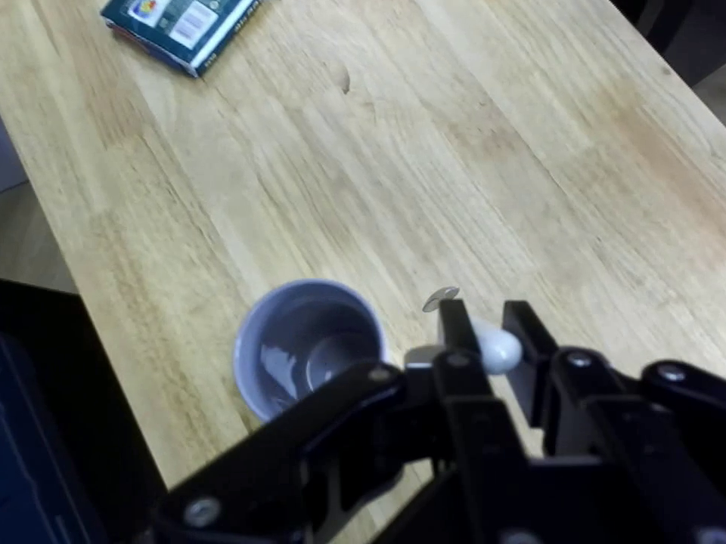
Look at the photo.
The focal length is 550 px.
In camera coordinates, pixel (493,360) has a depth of 14.3 cm.
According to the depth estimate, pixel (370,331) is 39.3 cm from the camera.
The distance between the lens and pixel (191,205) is 47.6 cm.
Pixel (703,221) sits 41.6 cm from the camera.
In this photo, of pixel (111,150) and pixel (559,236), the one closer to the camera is pixel (559,236).
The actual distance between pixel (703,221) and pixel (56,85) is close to 57.2 cm.
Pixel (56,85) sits 52.8 cm from the camera.
